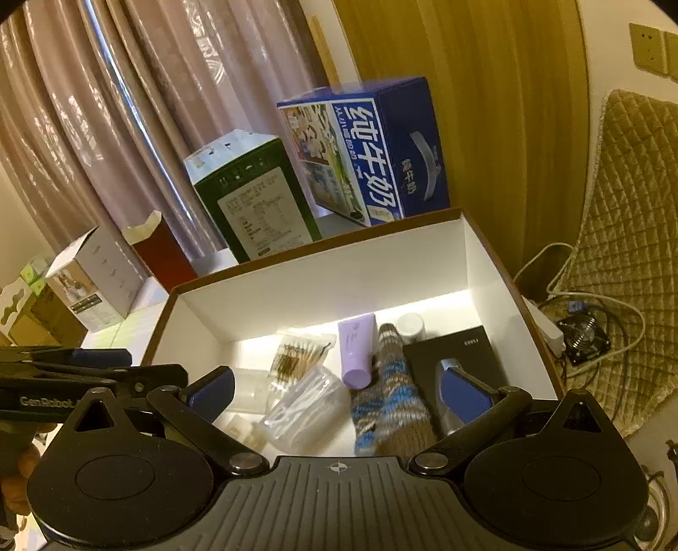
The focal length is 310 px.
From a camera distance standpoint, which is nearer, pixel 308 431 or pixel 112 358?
pixel 112 358

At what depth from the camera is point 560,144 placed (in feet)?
1.646

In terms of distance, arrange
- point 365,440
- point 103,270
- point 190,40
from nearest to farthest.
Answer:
1. point 365,440
2. point 103,270
3. point 190,40

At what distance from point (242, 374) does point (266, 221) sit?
0.663 ft

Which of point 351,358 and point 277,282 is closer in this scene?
point 351,358

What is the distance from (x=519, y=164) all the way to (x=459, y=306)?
40.9cm

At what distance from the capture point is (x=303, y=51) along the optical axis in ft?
3.188

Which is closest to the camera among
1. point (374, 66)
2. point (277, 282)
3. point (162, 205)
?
point (277, 282)

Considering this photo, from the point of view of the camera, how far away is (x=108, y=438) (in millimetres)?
52

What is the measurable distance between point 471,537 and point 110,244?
0.760 m

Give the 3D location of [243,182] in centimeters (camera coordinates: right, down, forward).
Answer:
(-11.8, -13.9, 37.1)

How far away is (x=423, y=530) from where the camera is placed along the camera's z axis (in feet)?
0.127

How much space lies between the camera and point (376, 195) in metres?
0.421

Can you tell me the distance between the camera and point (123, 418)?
0.204 ft

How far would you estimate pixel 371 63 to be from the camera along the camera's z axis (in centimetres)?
40.4

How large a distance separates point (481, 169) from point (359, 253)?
0.393 meters

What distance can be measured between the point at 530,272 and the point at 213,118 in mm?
1295

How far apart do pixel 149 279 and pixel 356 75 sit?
61.6cm

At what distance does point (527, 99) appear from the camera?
1.446 ft

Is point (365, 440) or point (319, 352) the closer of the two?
point (365, 440)

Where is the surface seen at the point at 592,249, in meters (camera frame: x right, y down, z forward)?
(0.559, -0.096, 0.527)

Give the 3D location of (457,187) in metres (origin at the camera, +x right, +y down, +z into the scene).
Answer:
(0.233, -0.206, 0.561)

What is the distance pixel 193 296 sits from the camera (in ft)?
1.167
